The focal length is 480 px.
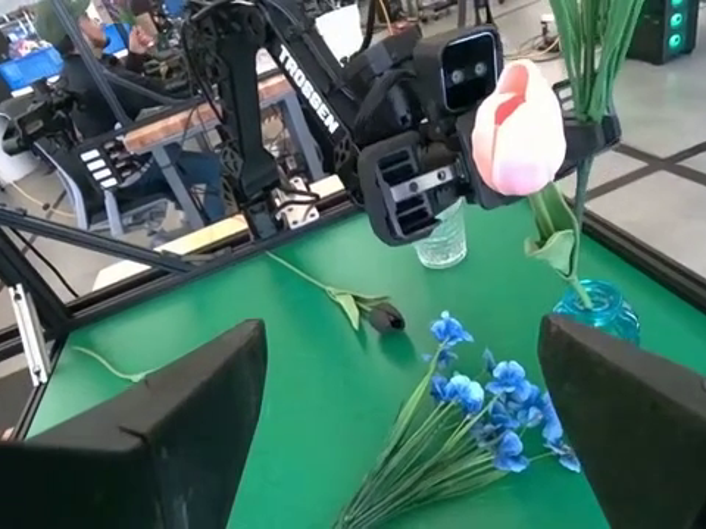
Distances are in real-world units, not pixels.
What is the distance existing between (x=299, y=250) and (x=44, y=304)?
40.8 centimetres

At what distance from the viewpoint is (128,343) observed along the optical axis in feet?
2.270

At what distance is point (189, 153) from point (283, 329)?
173.4 centimetres

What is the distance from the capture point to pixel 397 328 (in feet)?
1.717

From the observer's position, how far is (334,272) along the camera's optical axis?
0.673 metres

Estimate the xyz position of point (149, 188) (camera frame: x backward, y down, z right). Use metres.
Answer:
(-2.315, -0.370, -0.994)

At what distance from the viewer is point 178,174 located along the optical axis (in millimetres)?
2122

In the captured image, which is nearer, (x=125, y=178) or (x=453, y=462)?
(x=453, y=462)

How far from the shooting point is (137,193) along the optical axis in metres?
2.313

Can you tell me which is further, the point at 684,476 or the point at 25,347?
the point at 25,347

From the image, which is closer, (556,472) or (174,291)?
(556,472)

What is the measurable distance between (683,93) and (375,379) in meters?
3.052

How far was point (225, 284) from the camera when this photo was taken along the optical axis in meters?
0.742

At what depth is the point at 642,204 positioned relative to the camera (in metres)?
1.987

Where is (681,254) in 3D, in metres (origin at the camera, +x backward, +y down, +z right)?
(-1.692, -0.034, 1.176)

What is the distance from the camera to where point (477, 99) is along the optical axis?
12.81 inches

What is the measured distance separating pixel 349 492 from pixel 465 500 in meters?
0.097
